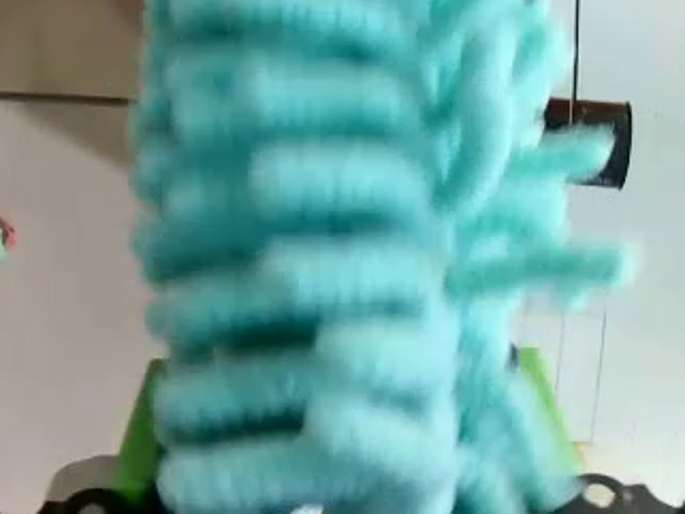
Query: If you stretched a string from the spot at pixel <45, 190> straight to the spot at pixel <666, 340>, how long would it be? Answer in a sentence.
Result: The spot at pixel <45, 190> and the spot at pixel <666, 340> are 372 cm apart.
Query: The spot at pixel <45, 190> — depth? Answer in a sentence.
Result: The range from the camera to the spot at pixel <45, 190> is 55 cm.
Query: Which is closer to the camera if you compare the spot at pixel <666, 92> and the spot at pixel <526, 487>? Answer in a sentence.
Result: Of the spot at pixel <666, 92> and the spot at pixel <526, 487>, the one in front from the camera's view is the spot at pixel <526, 487>.
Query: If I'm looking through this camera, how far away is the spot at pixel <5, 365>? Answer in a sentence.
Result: The scene depth at the spot at pixel <5, 365> is 52 cm.
